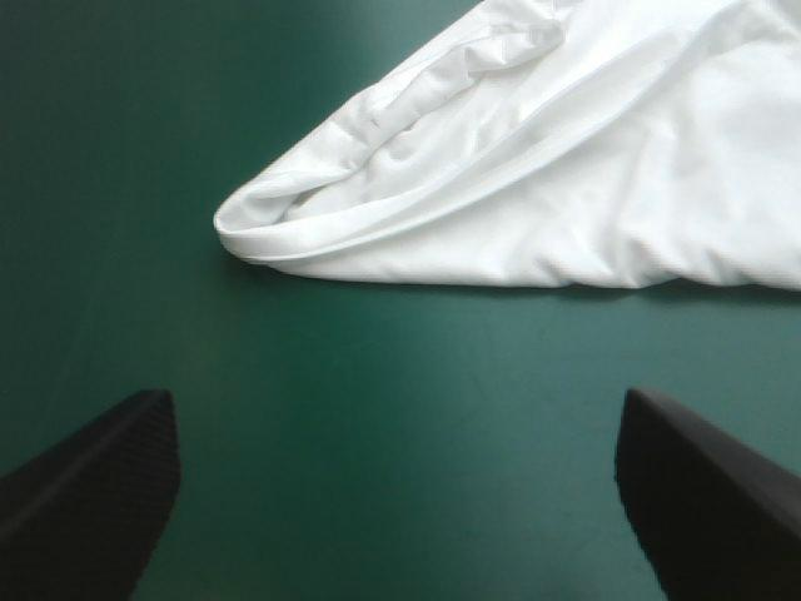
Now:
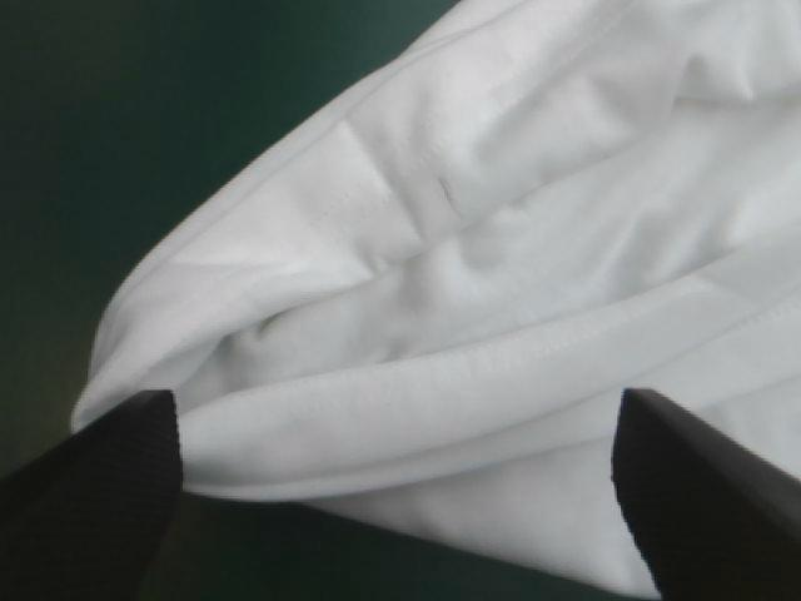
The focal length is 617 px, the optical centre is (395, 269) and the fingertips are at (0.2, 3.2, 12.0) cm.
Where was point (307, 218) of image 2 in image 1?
[317, 156]
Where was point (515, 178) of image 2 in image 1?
[405, 111]
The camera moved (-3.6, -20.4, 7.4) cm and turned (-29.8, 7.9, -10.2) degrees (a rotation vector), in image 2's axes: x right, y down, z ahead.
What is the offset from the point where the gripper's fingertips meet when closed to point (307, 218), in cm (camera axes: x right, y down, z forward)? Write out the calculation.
In image 1: (317, 156)
Lens distortion: small
Corrected for the turn = (317, 156) rotated by (29.8, -7.9, 10.2) degrees = (254, -289)
Parallax in y = -289 - 218 = -507 px
Pixels from centre = -289 - 269 = -558 px
Depth = (focal length * move down - pixels from centre * move ahead) / parallax = (617 * (-20.4) - (-558) * 7.4) / (-507) = (-12586.8 - (-4129.2)) / (-507) = -8457.6 / (-507) = 16.7 cm
Right of the camera = (x - centre x) * depth / focal length = (307 - 395) * 16.7 / 617 = -2.4 cm
Down from the camera = (y - centre y) * depth / focal length = (218 - 269) * 16.7 / 617 = -1.4 cm
From the fingertips = (right, down, depth) - fingertips = (-2.4, -1.4, 16.7) - (0.2, 3.2, 12.0) = (-2.6, -4.6, 4.7) cm
Between the fingers? no
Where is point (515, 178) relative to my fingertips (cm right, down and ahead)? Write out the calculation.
In image 1: (405, 111)
Lens distortion: small
Corrected for the turn = (405, 111) rotated by (29.8, -7.9, 10.2) degrees = (380, -333)
Parallax in y = -333 - 178 = -511 px
Pixels from centre = -333 - 269 = -602 px
Depth = (focal length * move down - pixels from centre * move ahead) / parallax = (617 * (-20.4) - (-602) * 7.4) / (-511) = (-12586.8 - (-4454.8)) / (-511) = -8132 / (-511) = 15.9 cm
Right of the camera = (x - centre x) * depth / focal length = (515 - 395) * 15.9 / 617 = 3.1 cm
Down from the camera = (y - centre y) * depth / focal length = (178 - 269) * 15.9 / 617 = -2.3 cm
From the fingertips = (right, down, depth) - fingertips = (3.1, -2.3, 15.9) - (0.2, 3.2, 12.0) = (2.9, -5.5, 3.9) cm
Between the fingers? no
